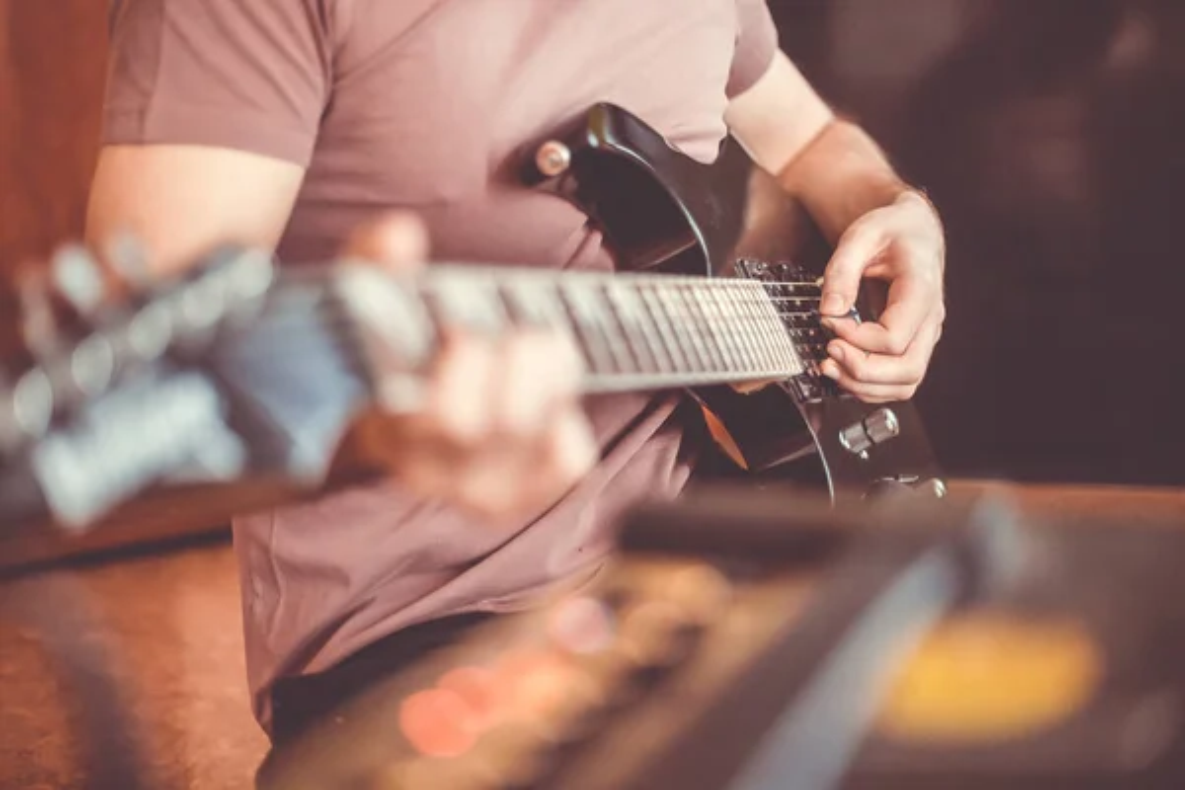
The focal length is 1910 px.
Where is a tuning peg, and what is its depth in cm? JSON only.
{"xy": [38, 315], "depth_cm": 68.0}
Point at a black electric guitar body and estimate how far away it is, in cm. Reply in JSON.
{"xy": [737, 247], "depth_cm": 109.4}
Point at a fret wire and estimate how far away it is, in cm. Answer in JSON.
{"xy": [634, 324], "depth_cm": 88.1}
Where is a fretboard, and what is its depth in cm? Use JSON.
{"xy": [615, 320], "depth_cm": 86.1}
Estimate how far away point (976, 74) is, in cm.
155.6
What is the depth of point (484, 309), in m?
0.768
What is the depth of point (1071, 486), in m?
1.619
